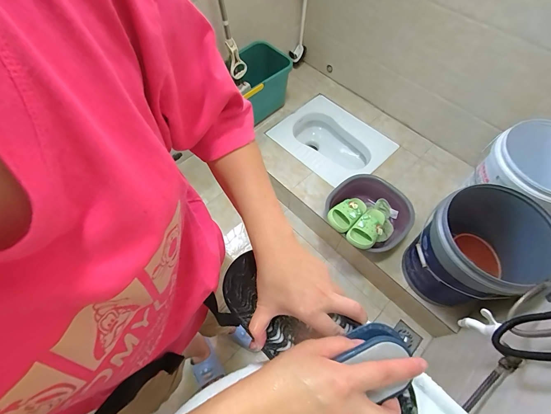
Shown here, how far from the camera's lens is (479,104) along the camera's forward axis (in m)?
1.123

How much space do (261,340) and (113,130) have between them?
9.93 inches

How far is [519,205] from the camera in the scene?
813 mm

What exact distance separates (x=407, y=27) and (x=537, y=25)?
0.417 metres

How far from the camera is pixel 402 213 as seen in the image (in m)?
1.137

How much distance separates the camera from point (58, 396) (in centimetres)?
19.9

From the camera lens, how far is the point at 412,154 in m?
1.358

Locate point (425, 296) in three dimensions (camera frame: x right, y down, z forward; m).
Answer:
(0.534, 0.319, 1.022)

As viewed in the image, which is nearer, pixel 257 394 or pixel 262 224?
pixel 257 394

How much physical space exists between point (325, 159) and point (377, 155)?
0.262 metres

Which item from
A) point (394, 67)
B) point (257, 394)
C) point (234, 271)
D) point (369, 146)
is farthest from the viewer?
point (369, 146)

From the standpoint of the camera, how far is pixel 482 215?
88.9cm

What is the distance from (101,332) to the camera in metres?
0.218

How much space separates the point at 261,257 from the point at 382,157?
49.05 inches

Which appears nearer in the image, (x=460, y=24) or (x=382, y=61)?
(x=460, y=24)

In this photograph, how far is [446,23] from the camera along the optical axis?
1013 millimetres

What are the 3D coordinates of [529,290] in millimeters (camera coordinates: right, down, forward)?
(573, 188, 648)

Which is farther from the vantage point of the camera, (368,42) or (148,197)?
(368,42)

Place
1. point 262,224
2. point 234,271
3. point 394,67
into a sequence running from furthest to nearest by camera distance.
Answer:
point 394,67 > point 234,271 > point 262,224

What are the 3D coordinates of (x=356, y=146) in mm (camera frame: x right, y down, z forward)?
(411, -307, 1460)

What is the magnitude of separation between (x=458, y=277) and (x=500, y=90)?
0.737 meters

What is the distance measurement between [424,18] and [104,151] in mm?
1299

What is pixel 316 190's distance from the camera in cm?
129.1
